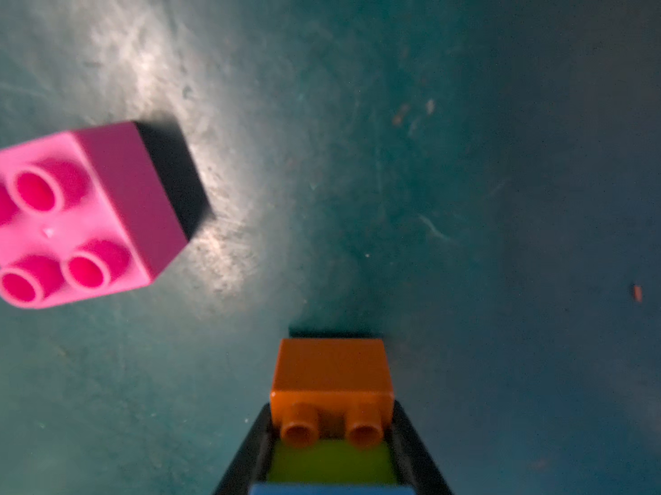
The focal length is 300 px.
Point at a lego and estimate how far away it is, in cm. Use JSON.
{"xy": [62, 203], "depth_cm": 5.6}
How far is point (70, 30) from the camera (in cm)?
6.5
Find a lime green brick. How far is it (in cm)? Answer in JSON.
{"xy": [329, 462], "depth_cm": 7.4}
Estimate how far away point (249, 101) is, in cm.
7.0
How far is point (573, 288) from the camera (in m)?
0.090
